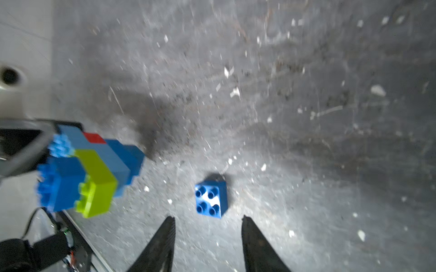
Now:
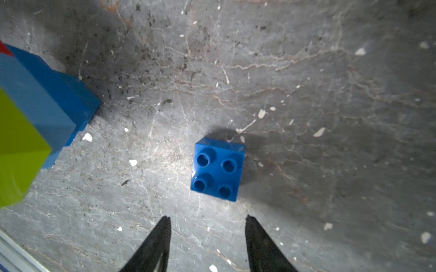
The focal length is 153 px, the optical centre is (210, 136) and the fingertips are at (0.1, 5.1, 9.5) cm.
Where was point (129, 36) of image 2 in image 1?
[162, 132]
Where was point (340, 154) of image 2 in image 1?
[280, 179]
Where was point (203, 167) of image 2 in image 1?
[199, 198]
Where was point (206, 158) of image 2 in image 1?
[199, 192]
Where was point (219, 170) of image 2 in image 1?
[207, 198]
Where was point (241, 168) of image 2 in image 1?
[217, 195]
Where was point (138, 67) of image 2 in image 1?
[167, 146]
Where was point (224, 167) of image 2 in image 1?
[208, 196]
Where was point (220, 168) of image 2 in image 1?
[207, 197]
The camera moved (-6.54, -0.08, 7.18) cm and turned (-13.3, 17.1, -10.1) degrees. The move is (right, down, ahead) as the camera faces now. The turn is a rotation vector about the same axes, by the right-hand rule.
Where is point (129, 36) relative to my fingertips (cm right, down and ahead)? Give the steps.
In image 1: (162, 132)
Lens distortion: small, but non-square pixels can throw off triangulation
Estimated depth ≈ 11.6 cm
Right of the camera ≈ -6.1 cm
Down from the camera ≈ -7.1 cm
From the fingertips = (right, down, depth) − fingertips = (-6.1, -7.1, 11.6) − (0.1, 5.1, 9.5) = (-6.2, -12.2, 2.1) cm
Between the fingers? no
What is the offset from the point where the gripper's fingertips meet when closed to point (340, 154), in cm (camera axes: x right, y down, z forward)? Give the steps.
In image 1: (280, 179)
Lens distortion: small
Without the rotation = (280, 179) rotated by (13.3, -17.1, 10.1) degrees = (224, 147)
Disparity in x = 224 − 340 = -116 px
Pixels from centre = 224 − 210 = 14 px
Depth = (focal length × move right − pixels from centre × move ahead) ÷ disparity = (153 × (-6.54) − 14 × 7.18) ÷ (-116) = (-1000.62 − 100.52) ÷ (-116) = -1101.14 ÷ (-116) = 9.5 cm
Right of the camera = (x − centre x) × depth ÷ focal length = (340 − 210) × 9.5 ÷ 153 = 8.1 cm
Down from the camera = (y − centre y) × depth ÷ focal length = (154 − 136) × 9.5 ÷ 153 = 1.1 cm
From the fingertips = (right, down, depth) − fingertips = (8.1, 1.1, 9.5) − (0.1, 5.1, 9.5) = (8.0, -4.0, 0.0) cm
Between the fingers? no
